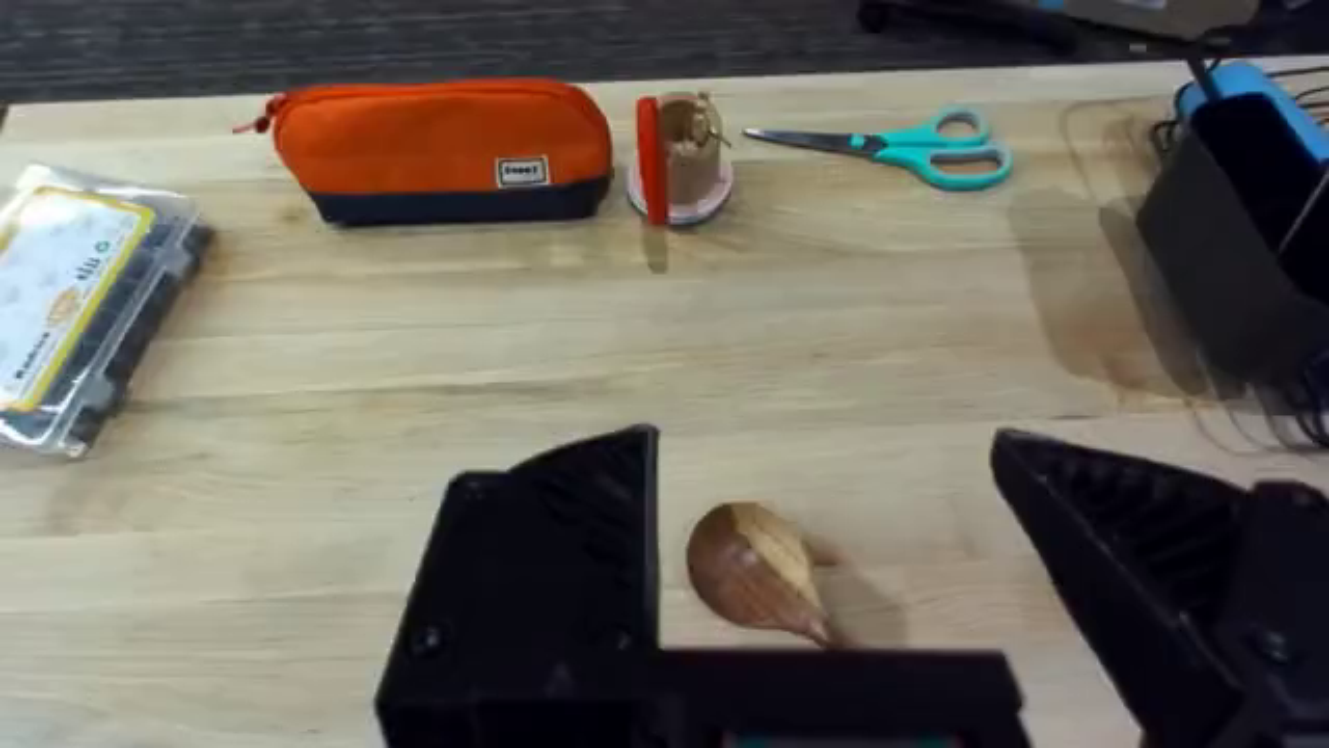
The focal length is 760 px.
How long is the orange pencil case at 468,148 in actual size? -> 9.0 in.
